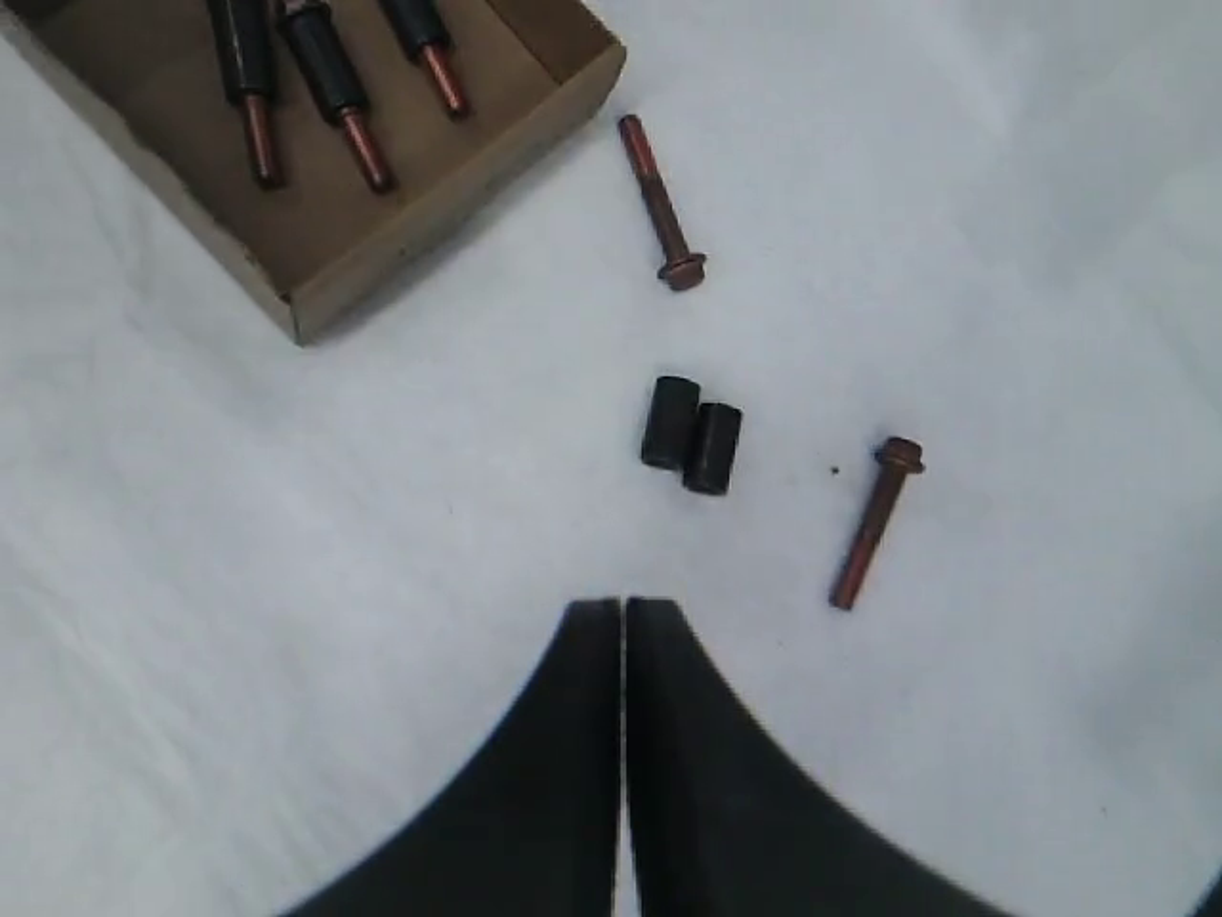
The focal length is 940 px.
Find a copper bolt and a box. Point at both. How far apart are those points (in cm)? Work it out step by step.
Copper bolt: pixel (898, 459), depth ≈ 37.3 cm
Box: pixel (312, 247), depth ≈ 33.7 cm
Difference in the image plane ≈ 23.3 cm
Depth difference = 37.3 - 33.7 = 3.6 cm
Total distance = √(difference in the image plane² + depth difference²) = √(23.3² + 3.6²) = 23.6 cm
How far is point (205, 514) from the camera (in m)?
0.315
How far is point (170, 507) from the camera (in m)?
0.312
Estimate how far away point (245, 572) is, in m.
0.315
